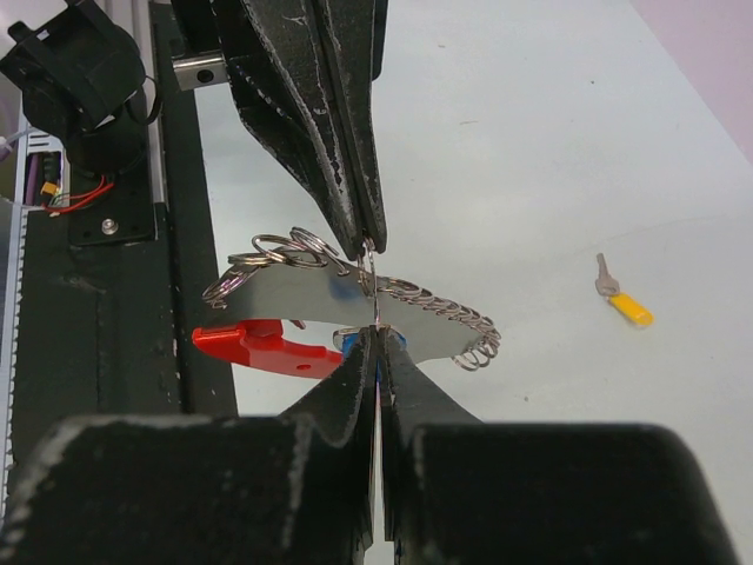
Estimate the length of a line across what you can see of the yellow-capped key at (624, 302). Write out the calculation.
Physical size ≈ 7.0 cm
Edges: (599, 272), (643, 325)
Size in the image = √((643 − 599)² + (325 − 272)²) = 69 px
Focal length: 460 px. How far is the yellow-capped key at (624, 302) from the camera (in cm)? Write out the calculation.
Depth = focal length × physical size ÷ size in the image = 460 × 7.0 ÷ 69 = 46.7 cm
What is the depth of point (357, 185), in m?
0.142
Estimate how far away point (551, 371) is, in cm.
42.8
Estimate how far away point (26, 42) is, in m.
0.310
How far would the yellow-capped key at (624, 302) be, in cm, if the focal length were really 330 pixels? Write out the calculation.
Depth = focal length × physical size ÷ size in the image = 330 × 7.0 ÷ 69 = 33.5 cm
